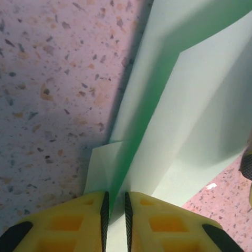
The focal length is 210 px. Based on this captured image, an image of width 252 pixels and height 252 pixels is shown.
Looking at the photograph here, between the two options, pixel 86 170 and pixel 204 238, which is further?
pixel 86 170

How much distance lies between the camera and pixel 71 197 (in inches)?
3.36

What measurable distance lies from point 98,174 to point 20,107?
0.041 metres

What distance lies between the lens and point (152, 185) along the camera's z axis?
10.2 cm

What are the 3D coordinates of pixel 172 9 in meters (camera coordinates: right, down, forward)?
(0.019, -0.047, 0.083)

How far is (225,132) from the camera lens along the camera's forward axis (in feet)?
0.399

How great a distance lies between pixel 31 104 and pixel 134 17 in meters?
0.051

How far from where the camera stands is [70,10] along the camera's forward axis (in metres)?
0.067

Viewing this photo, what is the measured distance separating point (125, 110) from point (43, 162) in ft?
0.125

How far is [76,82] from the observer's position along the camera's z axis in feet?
0.243

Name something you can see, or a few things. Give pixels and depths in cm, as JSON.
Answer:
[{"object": "paper", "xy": [193, 105], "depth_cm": 10.2}]

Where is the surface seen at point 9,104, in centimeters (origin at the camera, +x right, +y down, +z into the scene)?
(-3.9, -0.7, 6.6)

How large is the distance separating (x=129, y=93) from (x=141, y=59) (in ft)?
0.048

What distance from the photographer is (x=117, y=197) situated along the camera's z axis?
0.092m

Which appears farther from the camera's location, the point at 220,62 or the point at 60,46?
the point at 220,62

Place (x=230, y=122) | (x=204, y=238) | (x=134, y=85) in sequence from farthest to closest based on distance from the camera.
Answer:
(x=230, y=122) > (x=134, y=85) > (x=204, y=238)

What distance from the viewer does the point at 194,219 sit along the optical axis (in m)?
0.066

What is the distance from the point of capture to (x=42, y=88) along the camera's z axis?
6.9cm
